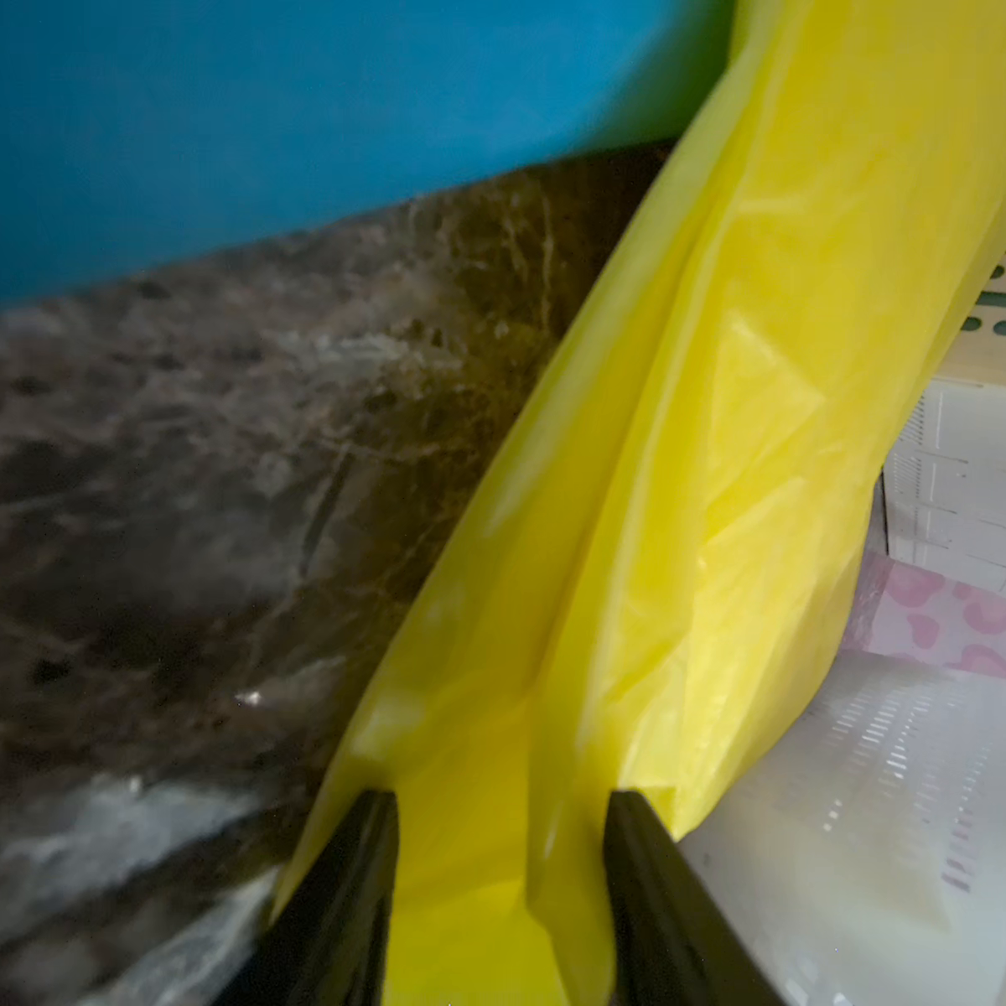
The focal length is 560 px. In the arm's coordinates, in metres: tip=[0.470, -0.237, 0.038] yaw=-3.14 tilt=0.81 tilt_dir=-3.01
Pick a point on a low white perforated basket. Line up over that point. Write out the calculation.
Low white perforated basket: at (863, 857)
Going straight down, the gripper lands at: (505, 819)
Offset right in the picture ≈ 0.160 m
Offset up in the picture ≈ -0.122 m
Picture right, in the arm's axes = (cos(yaw), sin(yaw)) = (cos(-3.14), sin(-3.14)) = (-1.000, -0.002)
Picture up, in the arm's axes = (-sin(yaw), cos(yaw)) = (0.002, -1.000)
Move = offset right * picture right + offset up * picture up = 0.160 * (-1.000, -0.002) + (-0.122) * (0.002, -1.000) = (-0.160, 0.122) m
New position = tip + move = (0.470, -0.237) + (-0.160, 0.122) = (0.310, -0.115) m
Distance to move = sqrt((-0.160)^2 + 0.122^2) = 0.201 m
Already lined up (within 0.02 m)? 0.201 >= 0.02, so no
